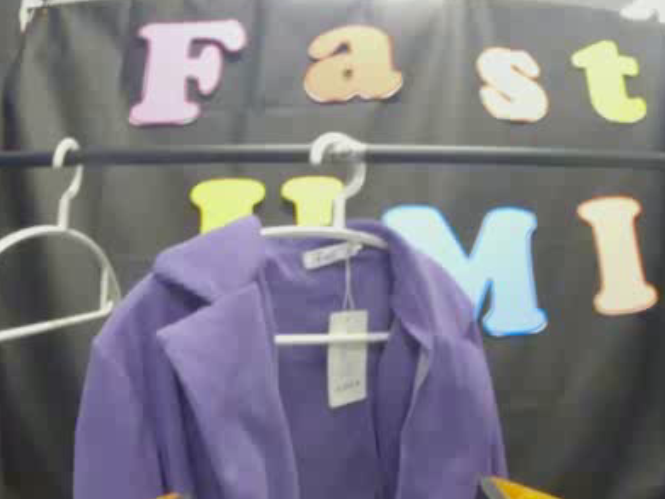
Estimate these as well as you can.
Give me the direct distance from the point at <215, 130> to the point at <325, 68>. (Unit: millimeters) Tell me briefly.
distance from the point at <215, 130> to the point at <325, 68> is roughly 320 millimeters
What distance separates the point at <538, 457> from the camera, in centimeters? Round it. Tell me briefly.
The range from the camera to the point at <538, 457> is 106 centimeters.
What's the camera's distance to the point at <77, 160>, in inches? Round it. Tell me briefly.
In this image, the depth of the point at <77, 160> is roughly 19 inches.
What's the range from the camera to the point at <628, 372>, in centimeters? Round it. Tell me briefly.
The camera sees the point at <628, 372> at a depth of 110 centimeters.
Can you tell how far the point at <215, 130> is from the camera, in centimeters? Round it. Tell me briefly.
From where the picture was taken, the point at <215, 130> is about 123 centimeters away.
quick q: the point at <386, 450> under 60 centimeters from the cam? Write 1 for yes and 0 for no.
1
